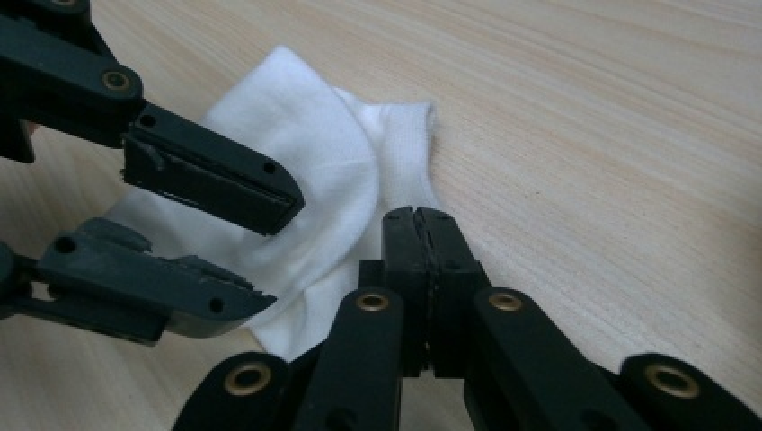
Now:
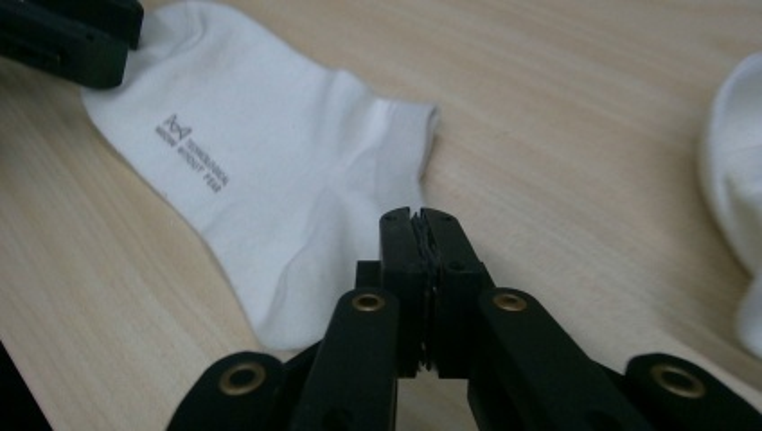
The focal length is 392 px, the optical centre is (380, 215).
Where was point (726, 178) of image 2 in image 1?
out of view
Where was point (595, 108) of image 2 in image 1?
[636, 165]
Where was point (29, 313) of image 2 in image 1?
out of view
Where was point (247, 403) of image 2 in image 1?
on the gripper
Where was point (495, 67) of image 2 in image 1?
[521, 112]
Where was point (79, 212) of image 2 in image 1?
hidden
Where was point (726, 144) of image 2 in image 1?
out of view
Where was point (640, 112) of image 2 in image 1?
[689, 172]
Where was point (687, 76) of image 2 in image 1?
[743, 132]
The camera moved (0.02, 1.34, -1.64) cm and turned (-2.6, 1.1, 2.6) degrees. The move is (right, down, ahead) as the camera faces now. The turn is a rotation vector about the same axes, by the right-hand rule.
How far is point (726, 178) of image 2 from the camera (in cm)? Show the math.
Same point in image 1: out of view, so can't triangulate
Estimated depth ≈ 10.9 cm
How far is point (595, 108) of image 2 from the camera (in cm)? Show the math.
Same point in image 1: (636, 165)
Lens distortion: small
With the camera's turn undone = (636, 165) rotated by (2.6, -1.1, -2.6) degrees = (624, 136)
Disparity in x = 624 - 595 = 29 px
Pixels from centre = 624 - 380 = 244 px
Depth = (focal length * move right - pixels from centre * move ahead) / disparity = (392 * 0.02 - 244 * (-1.64)) / 29 = (7.84 - (-400.16)) / 29 = 408 / 29 = 14.1 cm
